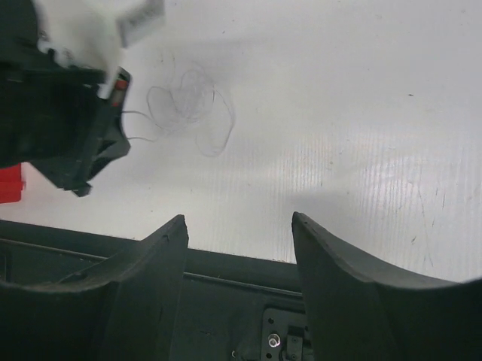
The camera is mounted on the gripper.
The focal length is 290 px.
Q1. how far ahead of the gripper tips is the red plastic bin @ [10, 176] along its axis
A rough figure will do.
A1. Approximately 20 cm.

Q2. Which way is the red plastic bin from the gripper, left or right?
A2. Left.

